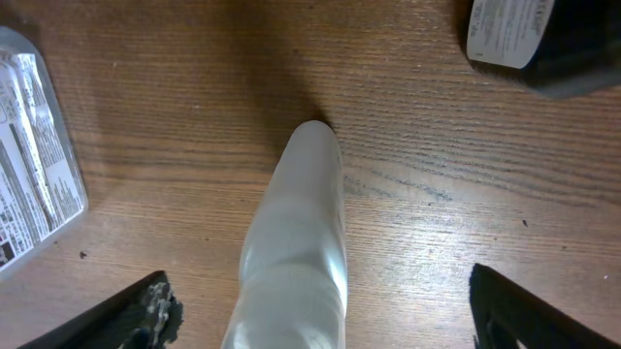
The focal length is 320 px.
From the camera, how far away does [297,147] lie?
0.437ft

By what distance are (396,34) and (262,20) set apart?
0.063 m

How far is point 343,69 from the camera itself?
155 millimetres

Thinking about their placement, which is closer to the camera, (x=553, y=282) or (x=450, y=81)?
(x=450, y=81)

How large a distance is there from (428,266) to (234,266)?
0.127 metres

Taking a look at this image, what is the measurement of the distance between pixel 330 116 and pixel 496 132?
8.6 centimetres

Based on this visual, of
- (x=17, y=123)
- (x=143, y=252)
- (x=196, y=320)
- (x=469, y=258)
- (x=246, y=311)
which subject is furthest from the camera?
(x=196, y=320)

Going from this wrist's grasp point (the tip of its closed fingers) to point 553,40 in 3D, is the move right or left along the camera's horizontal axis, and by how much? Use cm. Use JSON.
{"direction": "right", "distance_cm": 6.5}

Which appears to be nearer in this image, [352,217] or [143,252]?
[352,217]

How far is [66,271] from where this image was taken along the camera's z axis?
9.04 inches

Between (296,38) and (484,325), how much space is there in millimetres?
137

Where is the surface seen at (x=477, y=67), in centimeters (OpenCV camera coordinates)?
(7.5, -4.7, 13.7)

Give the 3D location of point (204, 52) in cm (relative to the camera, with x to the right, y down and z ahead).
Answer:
(-5.2, -6.1, 15.8)

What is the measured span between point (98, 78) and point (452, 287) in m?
0.244

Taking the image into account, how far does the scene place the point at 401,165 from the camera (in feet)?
0.566

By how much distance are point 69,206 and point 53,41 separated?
0.294 ft

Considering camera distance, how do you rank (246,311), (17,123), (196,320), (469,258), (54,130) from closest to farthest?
(246,311) < (17,123) < (54,130) < (469,258) < (196,320)

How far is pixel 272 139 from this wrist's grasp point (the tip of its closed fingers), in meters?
0.097

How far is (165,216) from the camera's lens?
201mm

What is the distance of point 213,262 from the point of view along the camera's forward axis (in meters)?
0.213

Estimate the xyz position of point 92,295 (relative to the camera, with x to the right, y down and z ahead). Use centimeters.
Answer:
(-16.4, 9.3, 23.8)

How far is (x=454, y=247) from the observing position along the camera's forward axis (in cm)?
19.1

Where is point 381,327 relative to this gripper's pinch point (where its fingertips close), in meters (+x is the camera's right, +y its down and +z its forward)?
(0.053, 0.075, 0.129)

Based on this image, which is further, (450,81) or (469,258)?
(469,258)

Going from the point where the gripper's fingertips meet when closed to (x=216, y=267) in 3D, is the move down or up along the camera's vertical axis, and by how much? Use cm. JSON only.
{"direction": "down", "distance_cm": 2.9}

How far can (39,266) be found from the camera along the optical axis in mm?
230

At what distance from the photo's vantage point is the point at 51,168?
0.167m
